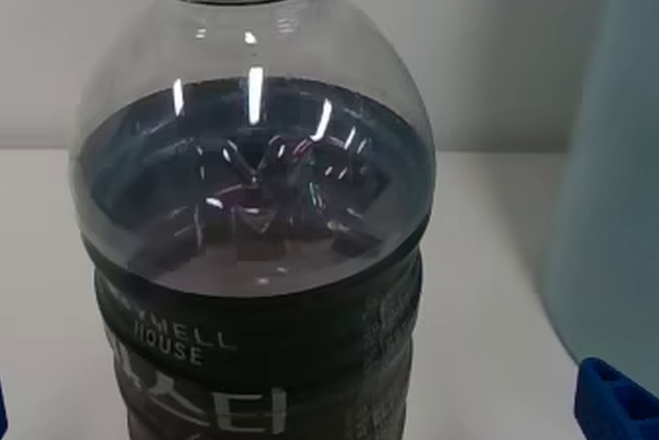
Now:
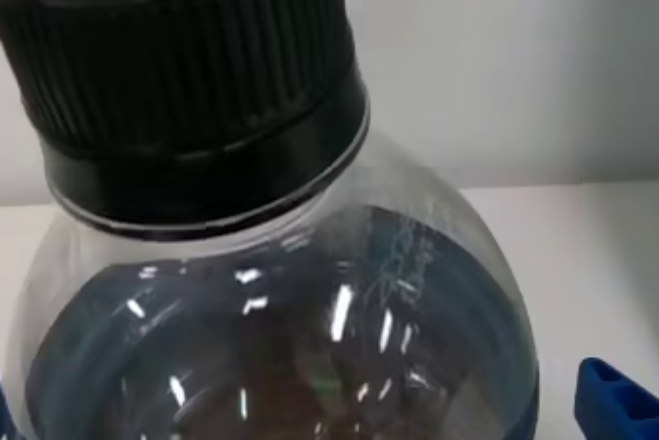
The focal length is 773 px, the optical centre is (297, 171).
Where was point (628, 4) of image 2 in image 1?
out of view
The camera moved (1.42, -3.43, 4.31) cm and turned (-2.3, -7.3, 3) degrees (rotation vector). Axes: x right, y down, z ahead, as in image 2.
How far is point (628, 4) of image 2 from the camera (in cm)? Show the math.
Same point in image 1: out of view, so can't triangulate
Estimated depth ≈ 26.3 cm
